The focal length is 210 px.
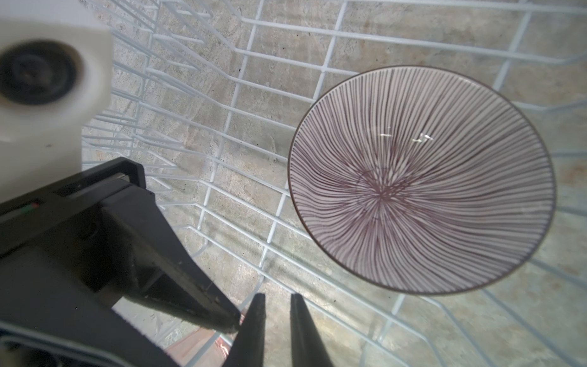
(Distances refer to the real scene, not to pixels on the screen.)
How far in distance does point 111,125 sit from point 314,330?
40.5 centimetres

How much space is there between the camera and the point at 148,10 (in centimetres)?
28.2

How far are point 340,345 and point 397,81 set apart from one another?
20.9 cm

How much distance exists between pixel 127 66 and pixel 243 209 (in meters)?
0.277

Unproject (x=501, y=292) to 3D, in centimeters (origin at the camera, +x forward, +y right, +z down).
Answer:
(16.1, 14.6, 7.1)

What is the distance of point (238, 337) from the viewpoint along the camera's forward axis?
0.068 metres

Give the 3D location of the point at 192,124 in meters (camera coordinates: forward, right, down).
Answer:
(0.251, -0.123, -0.067)

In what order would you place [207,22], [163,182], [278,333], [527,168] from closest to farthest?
[527,168] → [278,333] → [207,22] → [163,182]

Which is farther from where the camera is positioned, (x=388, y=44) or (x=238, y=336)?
(x=388, y=44)

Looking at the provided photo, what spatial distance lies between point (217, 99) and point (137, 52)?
0.543 ft

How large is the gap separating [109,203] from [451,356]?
24.8 centimetres

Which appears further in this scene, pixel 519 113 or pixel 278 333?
pixel 278 333

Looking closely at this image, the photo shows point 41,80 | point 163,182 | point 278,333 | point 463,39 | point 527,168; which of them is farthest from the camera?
point 163,182

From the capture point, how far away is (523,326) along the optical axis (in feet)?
0.514

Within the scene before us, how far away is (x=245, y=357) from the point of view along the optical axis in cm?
6.0

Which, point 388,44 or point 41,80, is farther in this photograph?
point 388,44

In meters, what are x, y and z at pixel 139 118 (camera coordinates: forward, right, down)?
(0.292, -0.223, -0.089)

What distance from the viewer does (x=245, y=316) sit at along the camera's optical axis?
77mm

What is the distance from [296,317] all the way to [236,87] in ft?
0.726

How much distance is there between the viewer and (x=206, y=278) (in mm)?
94

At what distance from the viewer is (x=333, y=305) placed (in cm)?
20.2

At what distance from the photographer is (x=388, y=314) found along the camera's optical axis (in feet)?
0.604

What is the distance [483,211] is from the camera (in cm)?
11.4
